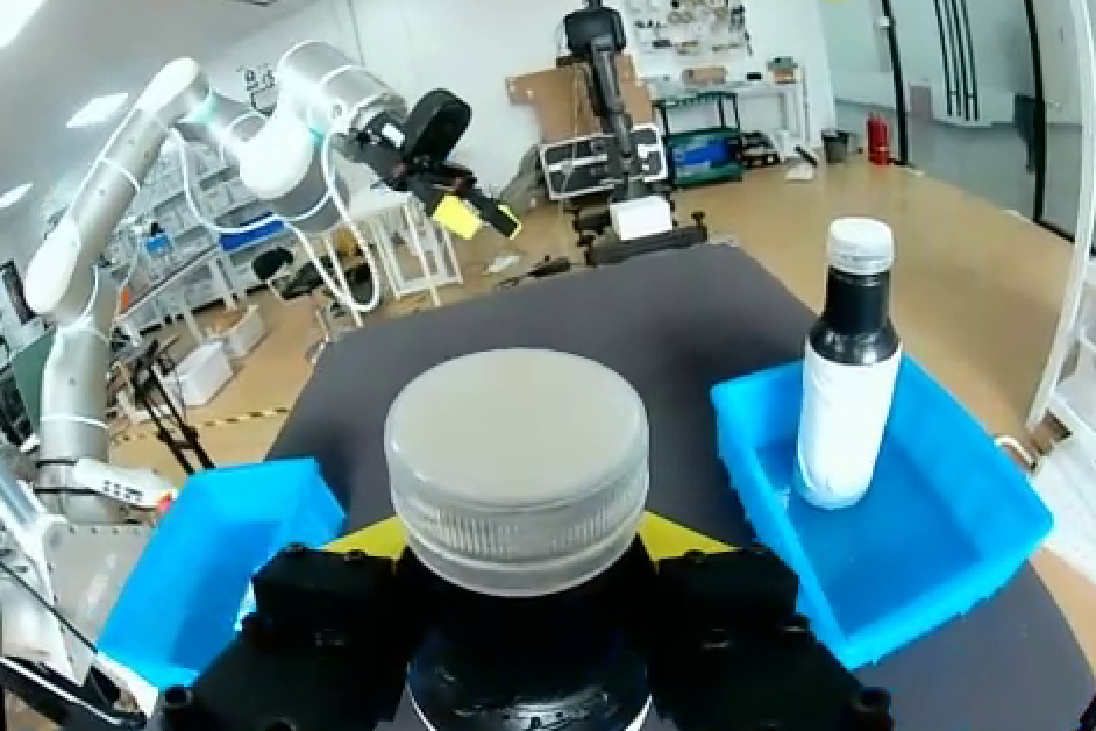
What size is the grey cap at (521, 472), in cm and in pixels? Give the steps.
Real size ≈ 4.2 cm
Edge pixels: (389, 472), (648, 472)
Size in the image = 648 − 389 = 259 px
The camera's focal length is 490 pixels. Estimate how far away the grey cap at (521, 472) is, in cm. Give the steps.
Depth = focal length × real size / size in the image = 490 × 4.2 / 259 = 7.9 cm
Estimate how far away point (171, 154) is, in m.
3.405
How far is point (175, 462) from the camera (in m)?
1.902
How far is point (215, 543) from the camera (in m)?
0.379
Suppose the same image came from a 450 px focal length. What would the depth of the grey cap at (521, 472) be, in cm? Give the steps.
Depth = focal length × real size / size in the image = 450 × 4.2 / 259 = 7.3 cm
